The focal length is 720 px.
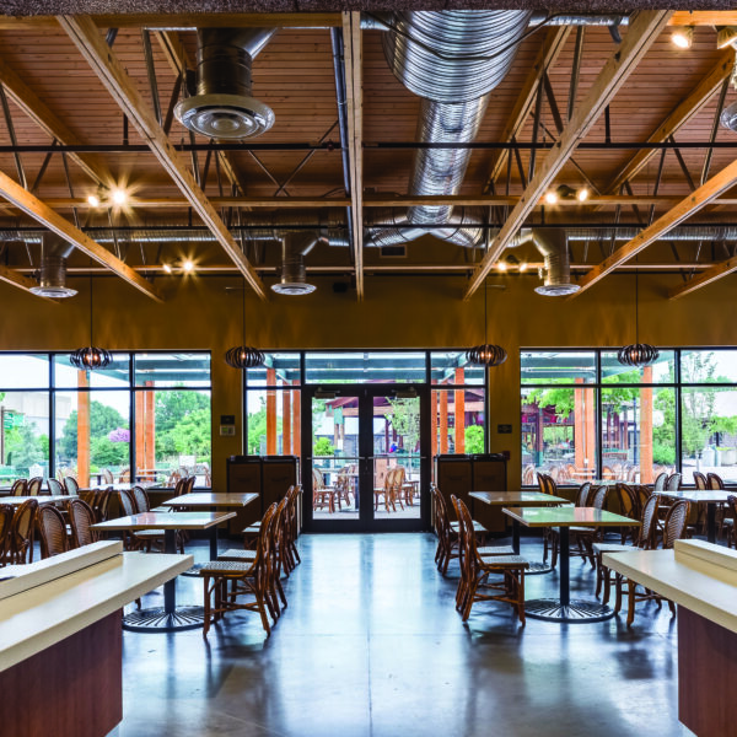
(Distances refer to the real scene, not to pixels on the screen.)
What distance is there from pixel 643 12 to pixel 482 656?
4.20 m

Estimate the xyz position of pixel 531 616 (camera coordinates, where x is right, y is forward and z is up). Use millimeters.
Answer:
(1379, 6059, -2097)

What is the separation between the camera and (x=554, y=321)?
11.3 metres

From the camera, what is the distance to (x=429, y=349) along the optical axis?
11.5 meters

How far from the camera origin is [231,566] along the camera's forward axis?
5898 millimetres

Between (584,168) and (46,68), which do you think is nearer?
(46,68)

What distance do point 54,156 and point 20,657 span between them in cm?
701

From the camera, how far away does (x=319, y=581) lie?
7.60 meters

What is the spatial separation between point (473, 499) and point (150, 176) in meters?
6.24

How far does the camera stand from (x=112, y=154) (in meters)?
7.77

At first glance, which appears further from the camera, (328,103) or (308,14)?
(328,103)

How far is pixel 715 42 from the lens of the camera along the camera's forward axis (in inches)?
223

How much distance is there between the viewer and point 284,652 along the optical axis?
523 cm

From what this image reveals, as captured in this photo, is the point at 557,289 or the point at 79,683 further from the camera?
the point at 557,289

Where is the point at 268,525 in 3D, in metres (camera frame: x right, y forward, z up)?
(-0.81, 5.80, -1.27)

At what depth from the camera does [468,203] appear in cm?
684

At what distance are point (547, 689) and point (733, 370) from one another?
8.66 metres

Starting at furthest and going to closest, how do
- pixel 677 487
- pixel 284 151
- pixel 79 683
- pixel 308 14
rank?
1. pixel 677 487
2. pixel 284 151
3. pixel 308 14
4. pixel 79 683

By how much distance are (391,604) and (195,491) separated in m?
5.77

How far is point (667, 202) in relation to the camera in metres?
7.20

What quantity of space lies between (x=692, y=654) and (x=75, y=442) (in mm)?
10115

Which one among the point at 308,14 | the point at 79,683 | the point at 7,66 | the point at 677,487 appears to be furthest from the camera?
the point at 677,487

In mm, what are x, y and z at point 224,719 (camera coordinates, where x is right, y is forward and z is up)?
(-821, 4066, -1994)
